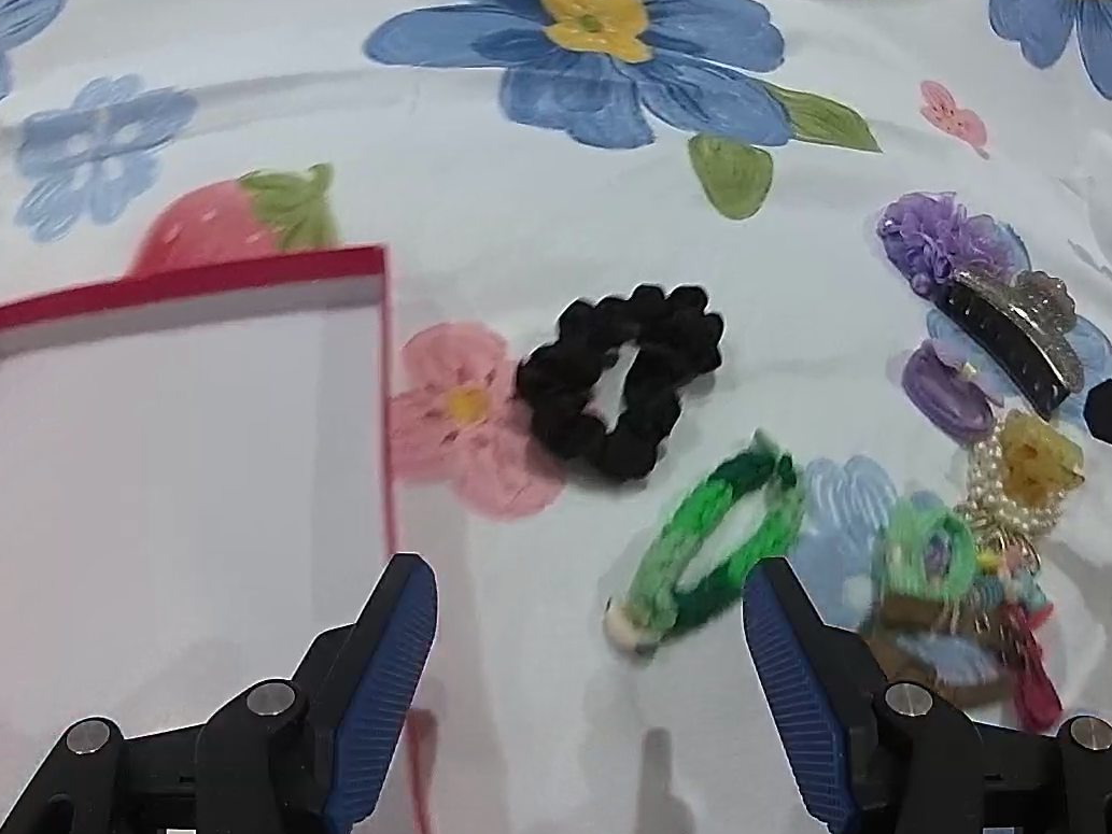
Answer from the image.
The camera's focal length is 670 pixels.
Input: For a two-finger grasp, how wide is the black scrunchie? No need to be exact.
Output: 51 mm
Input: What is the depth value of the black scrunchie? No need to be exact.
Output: 239 mm
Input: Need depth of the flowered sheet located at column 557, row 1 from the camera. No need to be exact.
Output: 378 mm
